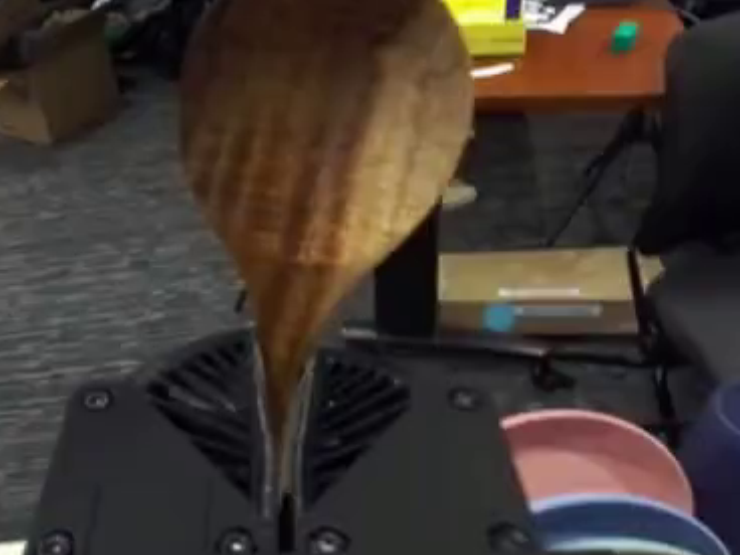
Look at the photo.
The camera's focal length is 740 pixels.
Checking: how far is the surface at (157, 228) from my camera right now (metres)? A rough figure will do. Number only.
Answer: 2.5
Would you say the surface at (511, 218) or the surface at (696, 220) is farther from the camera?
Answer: surface at (511, 218)
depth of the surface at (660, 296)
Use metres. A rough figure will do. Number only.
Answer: 1.5
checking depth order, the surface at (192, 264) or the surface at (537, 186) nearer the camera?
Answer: surface at (192, 264)
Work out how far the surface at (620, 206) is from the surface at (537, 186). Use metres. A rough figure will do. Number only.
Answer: 0.3
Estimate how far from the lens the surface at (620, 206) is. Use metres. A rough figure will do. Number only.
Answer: 2.7
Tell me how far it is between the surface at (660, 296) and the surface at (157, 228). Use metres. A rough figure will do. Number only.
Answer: 1.6
